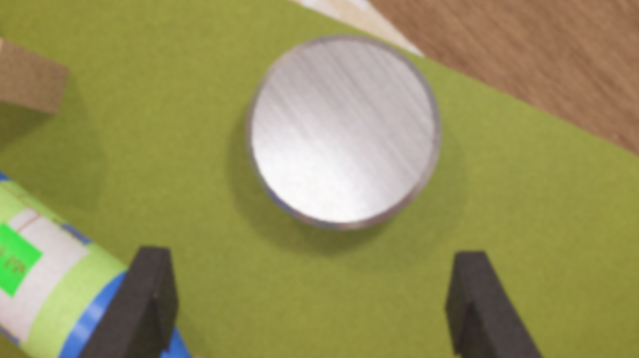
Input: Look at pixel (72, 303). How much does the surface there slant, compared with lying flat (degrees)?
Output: approximately 26°
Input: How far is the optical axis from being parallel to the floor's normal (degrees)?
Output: approximately 4°
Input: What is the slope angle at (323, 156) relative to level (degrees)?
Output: approximately 0°
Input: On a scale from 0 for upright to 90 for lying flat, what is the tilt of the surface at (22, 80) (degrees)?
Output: approximately 0°
